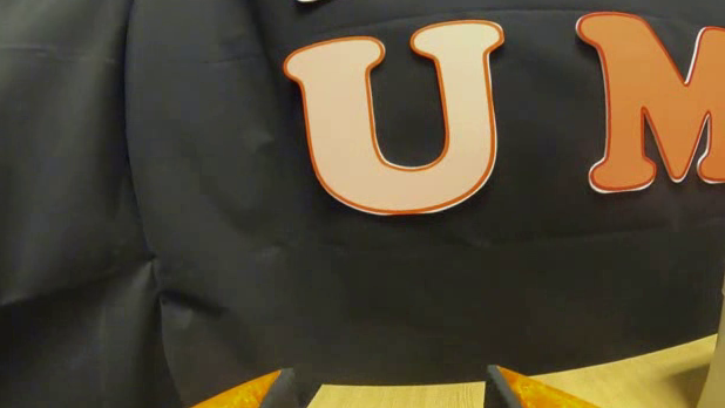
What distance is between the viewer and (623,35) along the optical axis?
1.436ft

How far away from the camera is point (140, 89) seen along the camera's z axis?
528mm

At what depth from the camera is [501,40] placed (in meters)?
0.492

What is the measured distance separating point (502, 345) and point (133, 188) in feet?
2.337

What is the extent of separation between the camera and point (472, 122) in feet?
1.772

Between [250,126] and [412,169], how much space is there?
28.2 cm

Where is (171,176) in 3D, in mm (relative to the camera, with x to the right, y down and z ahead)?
(-311, -53, 557)

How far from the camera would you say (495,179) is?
0.555 m

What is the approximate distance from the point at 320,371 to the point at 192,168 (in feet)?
1.619

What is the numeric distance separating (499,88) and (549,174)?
0.562ft

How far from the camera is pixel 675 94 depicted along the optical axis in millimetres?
434

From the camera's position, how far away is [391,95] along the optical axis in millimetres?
560

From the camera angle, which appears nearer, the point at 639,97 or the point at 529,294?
the point at 639,97

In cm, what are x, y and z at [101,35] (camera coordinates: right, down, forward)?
(-45.1, -32.9, 46.6)

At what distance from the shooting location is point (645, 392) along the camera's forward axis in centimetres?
43.4

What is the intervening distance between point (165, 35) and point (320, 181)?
0.414 metres

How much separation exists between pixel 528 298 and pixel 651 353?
347mm

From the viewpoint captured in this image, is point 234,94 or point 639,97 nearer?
point 639,97

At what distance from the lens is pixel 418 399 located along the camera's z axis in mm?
604

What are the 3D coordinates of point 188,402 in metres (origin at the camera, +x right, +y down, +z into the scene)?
(-0.318, 0.397, 0.531)
